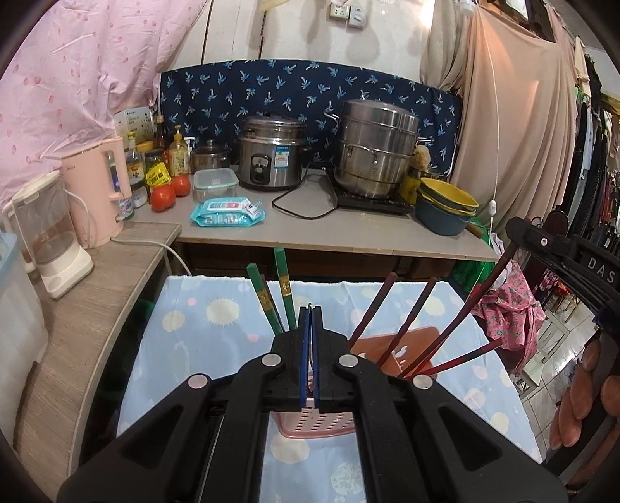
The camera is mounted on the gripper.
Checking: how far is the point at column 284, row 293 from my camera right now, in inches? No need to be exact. 7 in
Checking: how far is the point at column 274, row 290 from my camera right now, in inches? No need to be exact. 18 in
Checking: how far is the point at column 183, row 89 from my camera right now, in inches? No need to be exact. 31 in
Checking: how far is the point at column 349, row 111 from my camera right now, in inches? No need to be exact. 26 in
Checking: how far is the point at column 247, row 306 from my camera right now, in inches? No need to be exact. 16 in
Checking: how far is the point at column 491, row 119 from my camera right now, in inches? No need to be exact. 30 in
